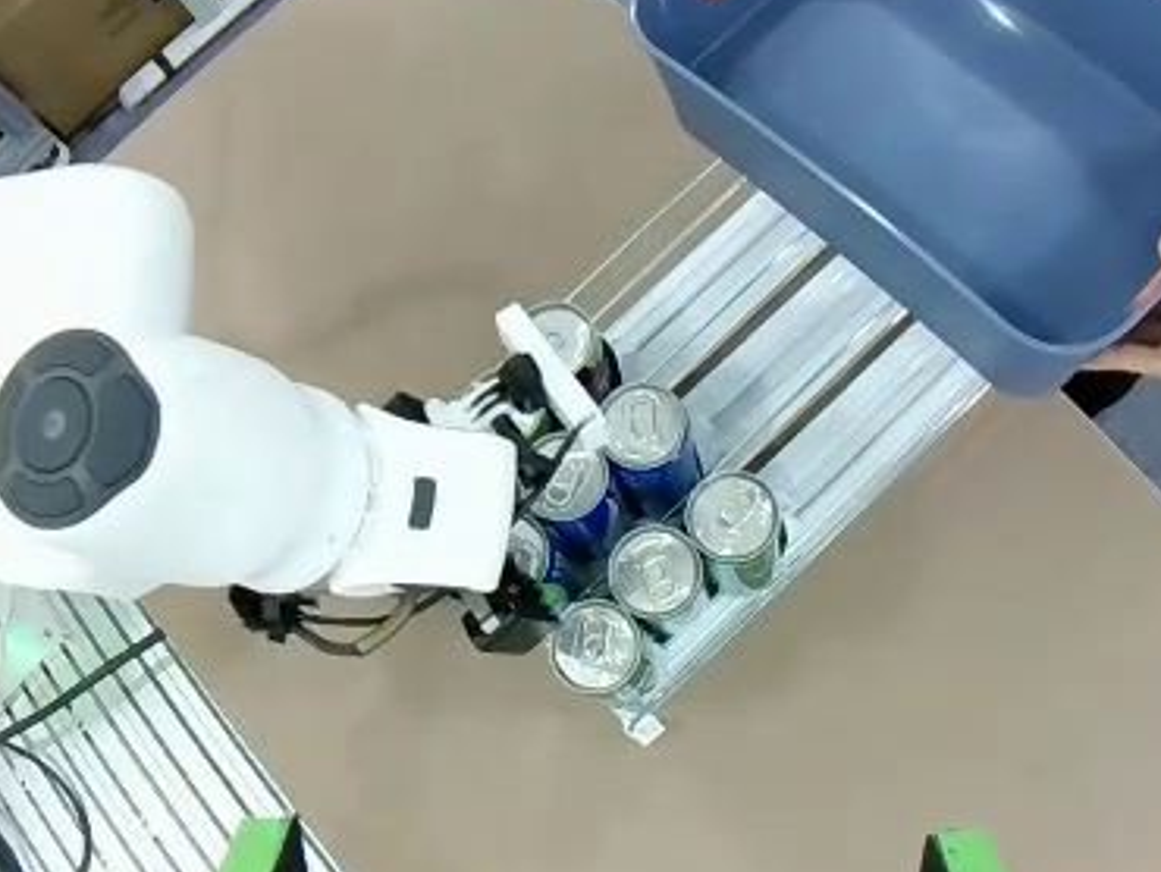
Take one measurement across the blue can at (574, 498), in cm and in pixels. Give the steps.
Real size ≈ 4.6 cm
Endpoints: (535, 498), (616, 498)
Size in the image = 616 − 535 = 81 px
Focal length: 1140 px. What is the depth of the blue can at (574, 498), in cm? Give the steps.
Distance = focal length × real size ÷ size in the image = 1140 × 4.6 ÷ 81 = 64.7 cm
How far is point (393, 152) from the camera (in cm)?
86.0
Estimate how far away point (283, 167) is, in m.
0.875
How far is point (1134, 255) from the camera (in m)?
0.510
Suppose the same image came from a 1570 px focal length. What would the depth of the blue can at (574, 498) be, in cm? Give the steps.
Distance = focal length × real size ÷ size in the image = 1570 × 4.6 ÷ 81 = 89.2 cm
